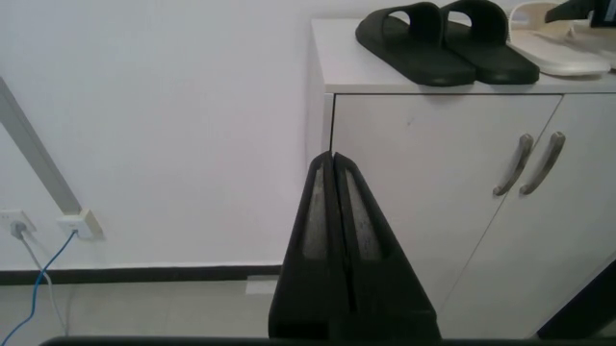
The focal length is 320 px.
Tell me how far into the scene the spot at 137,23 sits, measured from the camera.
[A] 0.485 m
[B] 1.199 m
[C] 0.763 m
A
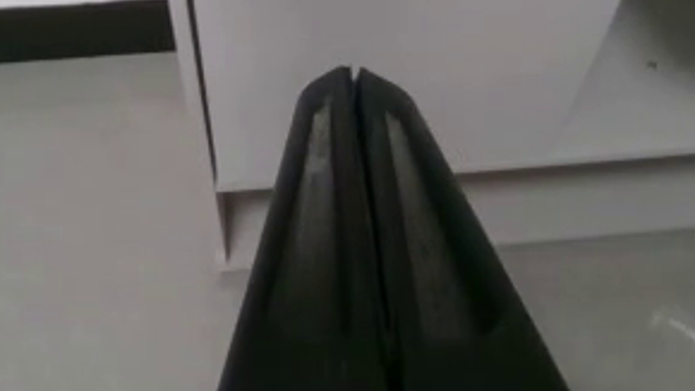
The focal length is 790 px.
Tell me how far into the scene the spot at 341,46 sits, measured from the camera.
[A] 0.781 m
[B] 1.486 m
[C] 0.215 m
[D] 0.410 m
D
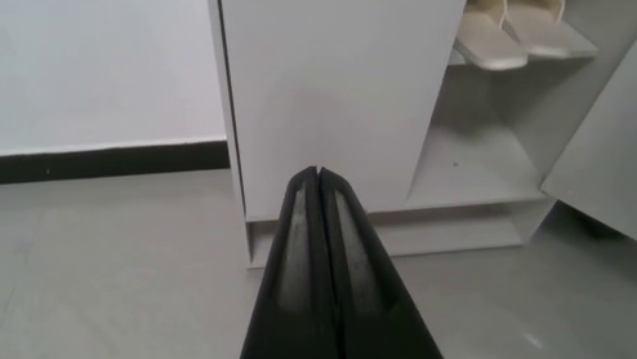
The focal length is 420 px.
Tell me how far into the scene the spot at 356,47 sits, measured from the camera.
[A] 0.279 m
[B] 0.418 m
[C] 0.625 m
B
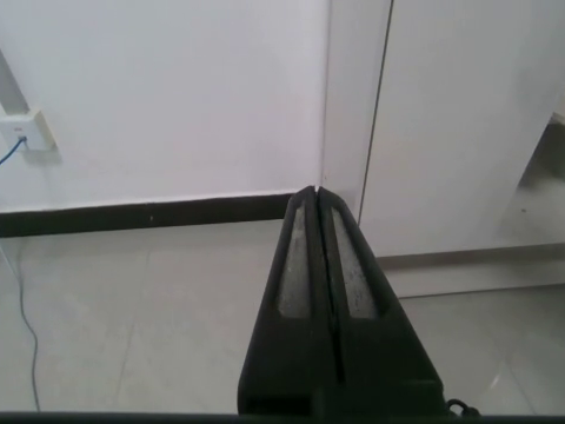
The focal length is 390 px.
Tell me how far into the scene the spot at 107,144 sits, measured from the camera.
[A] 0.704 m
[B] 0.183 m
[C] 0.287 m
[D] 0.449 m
A
